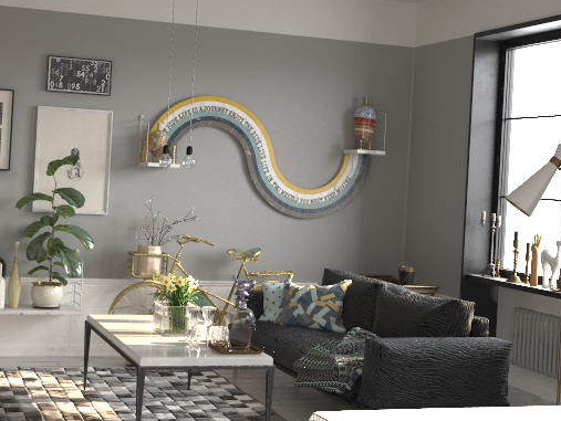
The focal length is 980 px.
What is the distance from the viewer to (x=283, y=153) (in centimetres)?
802

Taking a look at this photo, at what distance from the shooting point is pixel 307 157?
8102 mm

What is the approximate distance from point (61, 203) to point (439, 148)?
3045 millimetres

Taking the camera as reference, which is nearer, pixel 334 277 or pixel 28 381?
pixel 28 381

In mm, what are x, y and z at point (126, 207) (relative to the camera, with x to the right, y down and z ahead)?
(-1197, -26, 7554)

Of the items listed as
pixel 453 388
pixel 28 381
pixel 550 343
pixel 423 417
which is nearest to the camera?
pixel 423 417

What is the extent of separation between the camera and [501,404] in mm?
5670

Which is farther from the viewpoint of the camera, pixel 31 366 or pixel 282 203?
pixel 282 203

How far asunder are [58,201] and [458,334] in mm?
3198

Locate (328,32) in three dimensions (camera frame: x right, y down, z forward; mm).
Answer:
(391, -1477, 8116)

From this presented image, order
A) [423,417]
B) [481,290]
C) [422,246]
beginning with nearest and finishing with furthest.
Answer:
1. [423,417]
2. [481,290]
3. [422,246]

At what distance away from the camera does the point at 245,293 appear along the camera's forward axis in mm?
5205

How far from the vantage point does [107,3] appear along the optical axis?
24.3 ft

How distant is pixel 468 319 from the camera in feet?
19.2

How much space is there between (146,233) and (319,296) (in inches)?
61.6

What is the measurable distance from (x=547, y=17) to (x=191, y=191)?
115 inches

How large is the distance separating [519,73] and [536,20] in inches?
34.6

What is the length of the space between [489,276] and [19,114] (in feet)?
12.2

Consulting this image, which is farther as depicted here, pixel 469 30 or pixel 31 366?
pixel 469 30

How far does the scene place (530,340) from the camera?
7.16 metres

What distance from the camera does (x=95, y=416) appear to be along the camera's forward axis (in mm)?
5573

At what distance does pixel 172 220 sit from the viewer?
7694mm

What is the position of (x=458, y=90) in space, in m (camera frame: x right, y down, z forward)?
(1.39, -0.95, 7.76)
